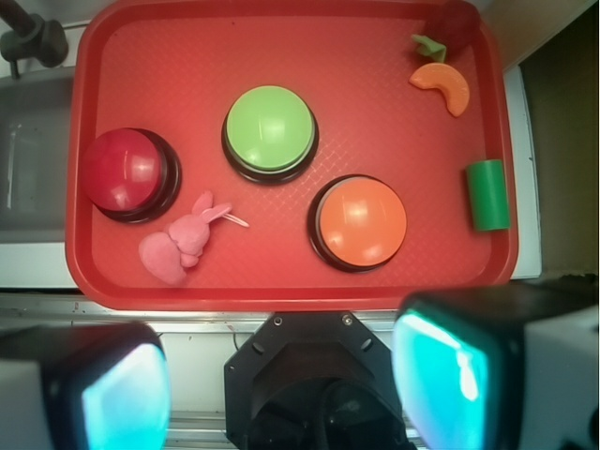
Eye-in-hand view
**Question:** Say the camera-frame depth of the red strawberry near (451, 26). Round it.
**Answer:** approximately 26 cm

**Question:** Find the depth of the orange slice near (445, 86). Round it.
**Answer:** approximately 28 cm

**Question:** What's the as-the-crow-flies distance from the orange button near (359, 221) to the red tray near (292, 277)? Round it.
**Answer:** approximately 8 cm

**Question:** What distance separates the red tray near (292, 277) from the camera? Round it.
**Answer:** approximately 28 cm

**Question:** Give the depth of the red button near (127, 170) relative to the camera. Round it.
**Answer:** approximately 24 cm

